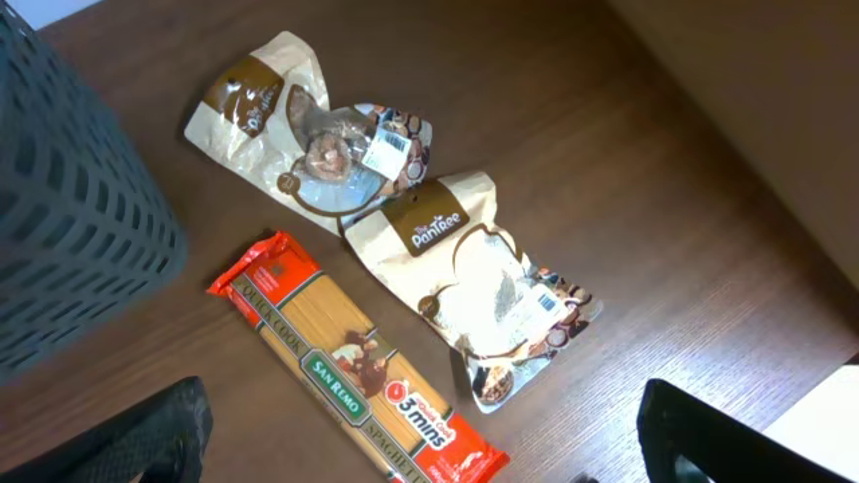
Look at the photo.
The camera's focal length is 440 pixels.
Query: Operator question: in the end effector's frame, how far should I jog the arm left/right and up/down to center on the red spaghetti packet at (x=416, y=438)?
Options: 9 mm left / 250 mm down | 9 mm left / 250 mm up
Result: 9 mm left / 250 mm down
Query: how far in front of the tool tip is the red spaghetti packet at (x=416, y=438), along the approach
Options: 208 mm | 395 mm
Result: 208 mm
